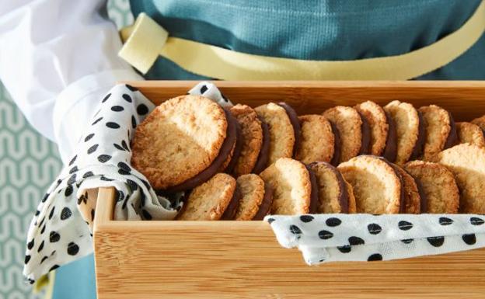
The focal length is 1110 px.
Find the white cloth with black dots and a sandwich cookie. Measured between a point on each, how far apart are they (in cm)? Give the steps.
White cloth with black dots: at (95, 172), depth ~ 70.1 cm
Sandwich cookie: at (183, 143), depth ~ 75.6 cm
Gap across the image ~ 5.6 cm
Depth gap = 75.6 - 70.1 = 5.5 cm
Straight-line distance = sqrt(gap across the image**2 + depth gap**2) = sqrt(5.6**2 + 5.5**2) = 7.8 cm
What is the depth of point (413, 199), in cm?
71.4
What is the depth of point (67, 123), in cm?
89.0
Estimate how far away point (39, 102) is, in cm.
92.9
